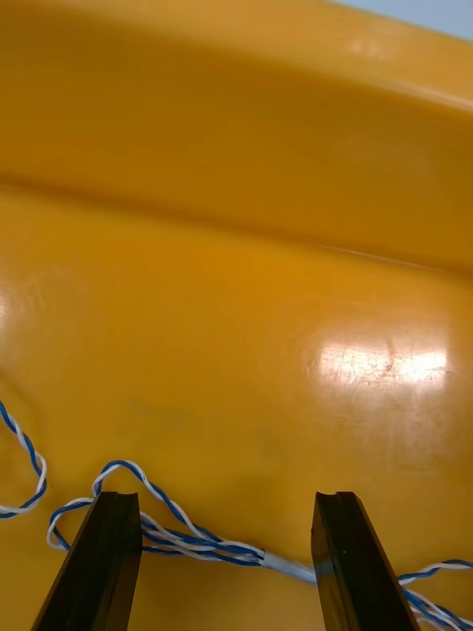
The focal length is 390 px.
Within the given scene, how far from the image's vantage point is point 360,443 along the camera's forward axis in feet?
0.404

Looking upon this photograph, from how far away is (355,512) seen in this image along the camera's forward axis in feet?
0.298

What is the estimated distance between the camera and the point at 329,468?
0.120 m

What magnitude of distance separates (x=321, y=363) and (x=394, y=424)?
3.1 cm

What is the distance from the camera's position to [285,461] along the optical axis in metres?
0.118

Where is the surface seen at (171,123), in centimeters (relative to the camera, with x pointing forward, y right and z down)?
(8.6, -1.2, -4.2)

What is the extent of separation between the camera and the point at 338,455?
12.1cm

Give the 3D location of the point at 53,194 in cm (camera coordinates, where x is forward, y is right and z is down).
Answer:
(11.8, -5.3, -3.7)

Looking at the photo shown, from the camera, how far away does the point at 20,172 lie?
0.364 ft

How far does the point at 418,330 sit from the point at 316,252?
0.044m

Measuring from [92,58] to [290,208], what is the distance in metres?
0.062

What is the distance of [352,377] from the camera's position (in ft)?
0.413

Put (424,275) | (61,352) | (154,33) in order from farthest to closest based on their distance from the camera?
(424,275)
(61,352)
(154,33)

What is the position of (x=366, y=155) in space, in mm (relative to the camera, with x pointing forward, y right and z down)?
(88, 31, -36)

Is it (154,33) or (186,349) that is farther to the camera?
(186,349)

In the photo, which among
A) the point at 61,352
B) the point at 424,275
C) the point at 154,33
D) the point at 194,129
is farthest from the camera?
the point at 424,275

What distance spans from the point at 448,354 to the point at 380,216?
0.189 feet

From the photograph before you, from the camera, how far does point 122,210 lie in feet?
0.398

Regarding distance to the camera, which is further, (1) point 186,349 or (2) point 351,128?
(1) point 186,349

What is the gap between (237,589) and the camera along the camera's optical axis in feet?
0.363

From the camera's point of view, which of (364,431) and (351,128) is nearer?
(351,128)

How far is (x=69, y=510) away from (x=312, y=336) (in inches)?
3.44

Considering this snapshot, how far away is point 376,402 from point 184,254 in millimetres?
78
